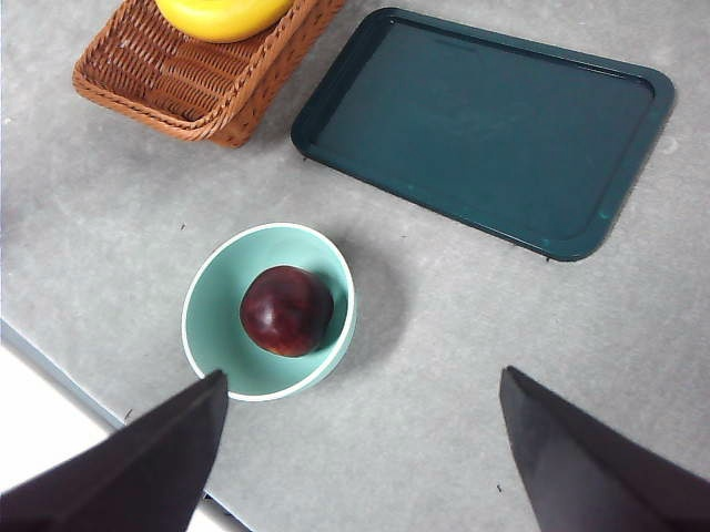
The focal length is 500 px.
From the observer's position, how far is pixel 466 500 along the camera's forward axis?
0.996ft

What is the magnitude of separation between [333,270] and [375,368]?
7.5 cm

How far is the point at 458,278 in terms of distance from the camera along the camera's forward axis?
357 mm

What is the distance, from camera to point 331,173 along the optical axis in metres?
0.421

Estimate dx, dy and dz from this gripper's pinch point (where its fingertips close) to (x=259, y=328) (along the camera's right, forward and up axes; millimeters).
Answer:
(-69, 200, -12)

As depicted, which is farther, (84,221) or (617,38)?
(84,221)

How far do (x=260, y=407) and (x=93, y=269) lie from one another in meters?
0.213

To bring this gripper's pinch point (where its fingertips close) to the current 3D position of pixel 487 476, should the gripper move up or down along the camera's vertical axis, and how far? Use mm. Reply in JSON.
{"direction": "down", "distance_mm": 99}

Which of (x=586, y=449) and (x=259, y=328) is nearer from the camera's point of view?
(x=586, y=449)

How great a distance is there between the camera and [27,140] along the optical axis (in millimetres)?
545

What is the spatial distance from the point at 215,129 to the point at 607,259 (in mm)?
302

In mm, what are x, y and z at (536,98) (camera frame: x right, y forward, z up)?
(134, 390, 129)

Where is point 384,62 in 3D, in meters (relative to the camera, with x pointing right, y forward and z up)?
(0.018, 0.445, 0.180)

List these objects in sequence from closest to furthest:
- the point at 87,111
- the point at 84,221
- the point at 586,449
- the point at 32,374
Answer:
the point at 586,449
the point at 32,374
the point at 84,221
the point at 87,111

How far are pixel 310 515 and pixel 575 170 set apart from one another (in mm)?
297

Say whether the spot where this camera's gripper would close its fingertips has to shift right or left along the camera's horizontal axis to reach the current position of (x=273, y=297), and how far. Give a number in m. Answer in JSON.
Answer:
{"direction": "left", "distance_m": 0.060}

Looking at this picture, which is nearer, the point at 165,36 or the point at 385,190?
the point at 385,190

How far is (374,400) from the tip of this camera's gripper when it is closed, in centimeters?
22.7

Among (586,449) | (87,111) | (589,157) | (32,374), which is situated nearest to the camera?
(586,449)

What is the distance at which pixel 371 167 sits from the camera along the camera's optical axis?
1.336 feet

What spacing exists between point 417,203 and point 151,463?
0.319 metres

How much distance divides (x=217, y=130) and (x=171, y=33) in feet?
0.617

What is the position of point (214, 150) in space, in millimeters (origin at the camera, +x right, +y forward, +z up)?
(-139, 466, 107)

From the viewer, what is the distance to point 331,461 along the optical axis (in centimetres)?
33.3

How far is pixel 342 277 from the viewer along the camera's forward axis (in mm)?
352

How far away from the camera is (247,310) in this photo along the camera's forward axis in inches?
12.91

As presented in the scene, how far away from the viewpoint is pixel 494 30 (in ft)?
1.406
